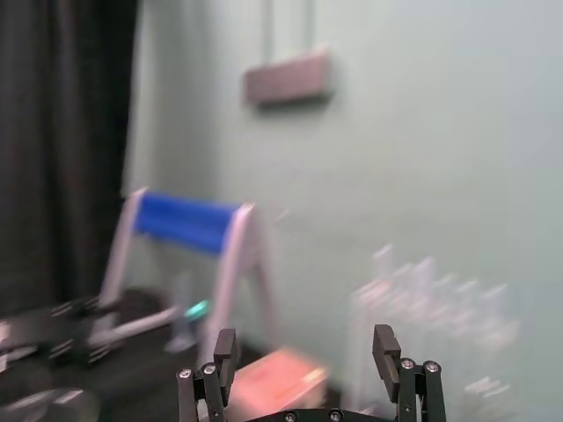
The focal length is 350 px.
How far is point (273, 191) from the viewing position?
93.3 centimetres

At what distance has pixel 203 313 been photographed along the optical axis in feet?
1.76

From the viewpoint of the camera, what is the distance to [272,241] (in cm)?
95.2

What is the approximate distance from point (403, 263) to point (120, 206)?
2.617ft

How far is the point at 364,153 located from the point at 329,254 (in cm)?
25.1

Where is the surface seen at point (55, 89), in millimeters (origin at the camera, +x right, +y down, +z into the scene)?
(-611, -340, 915)

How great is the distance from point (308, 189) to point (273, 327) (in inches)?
16.00

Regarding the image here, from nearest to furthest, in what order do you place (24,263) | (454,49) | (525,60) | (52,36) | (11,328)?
1. (11,328)
2. (525,60)
3. (454,49)
4. (52,36)
5. (24,263)

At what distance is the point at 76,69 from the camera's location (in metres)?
0.87

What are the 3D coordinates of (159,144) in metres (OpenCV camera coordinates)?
(-0.466, -0.268, 1.286)

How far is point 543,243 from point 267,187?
0.62 meters

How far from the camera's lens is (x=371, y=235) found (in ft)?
2.47

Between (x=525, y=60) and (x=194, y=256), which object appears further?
(x=194, y=256)

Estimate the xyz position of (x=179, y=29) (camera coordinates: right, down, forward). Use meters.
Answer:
(-0.348, -0.621, 1.138)

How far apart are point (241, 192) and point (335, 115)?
371 mm

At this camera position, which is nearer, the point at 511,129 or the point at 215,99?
the point at 511,129

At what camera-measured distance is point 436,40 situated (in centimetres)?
63.2

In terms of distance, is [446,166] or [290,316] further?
[290,316]

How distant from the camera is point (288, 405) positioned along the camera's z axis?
42.1cm

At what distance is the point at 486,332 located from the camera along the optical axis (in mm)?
340

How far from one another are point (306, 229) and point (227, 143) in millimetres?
375

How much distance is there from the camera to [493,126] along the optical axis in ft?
1.92

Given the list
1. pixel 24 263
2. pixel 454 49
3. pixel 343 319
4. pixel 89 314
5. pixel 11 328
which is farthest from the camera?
pixel 24 263
